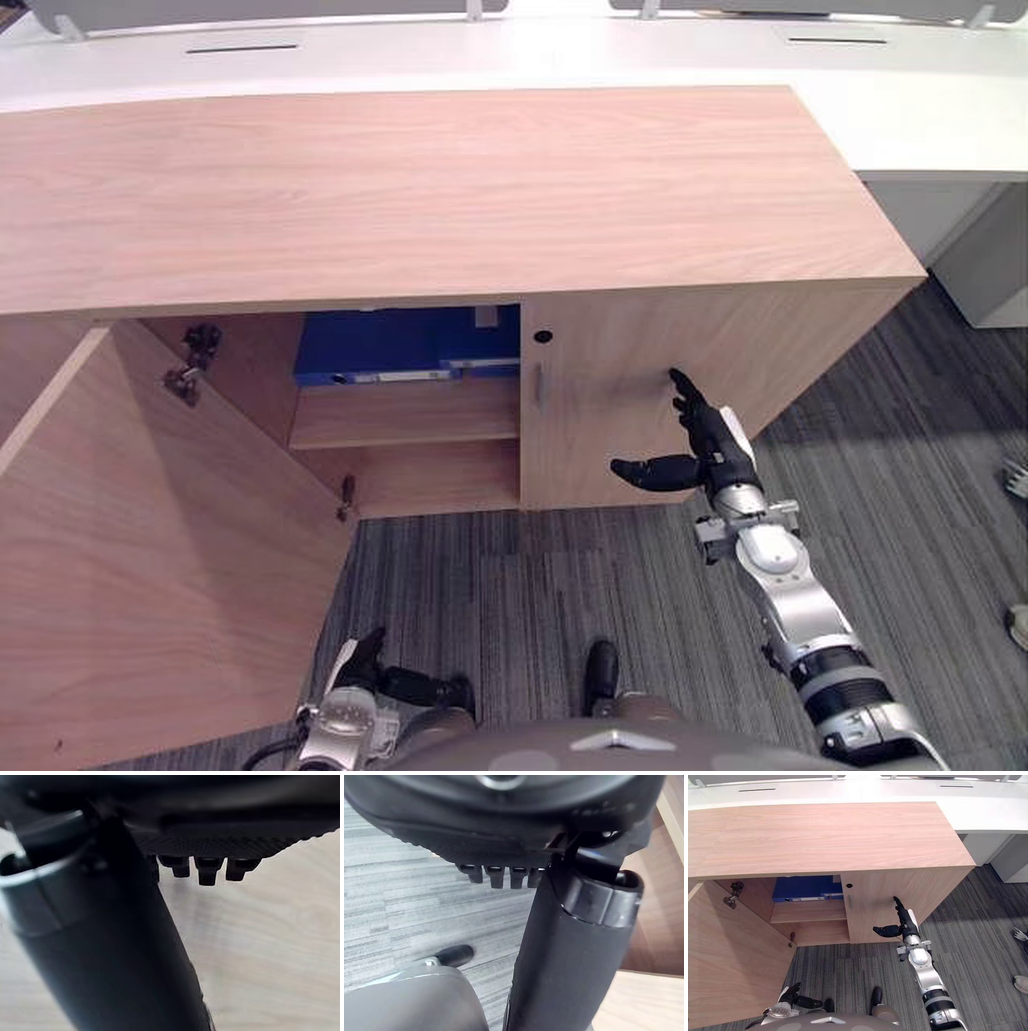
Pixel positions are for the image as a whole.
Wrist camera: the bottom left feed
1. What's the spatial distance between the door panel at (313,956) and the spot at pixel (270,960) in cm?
7.4
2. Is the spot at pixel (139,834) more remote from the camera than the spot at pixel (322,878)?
No
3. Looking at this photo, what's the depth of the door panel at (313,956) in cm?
29.2
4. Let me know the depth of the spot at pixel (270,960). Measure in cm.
27.3
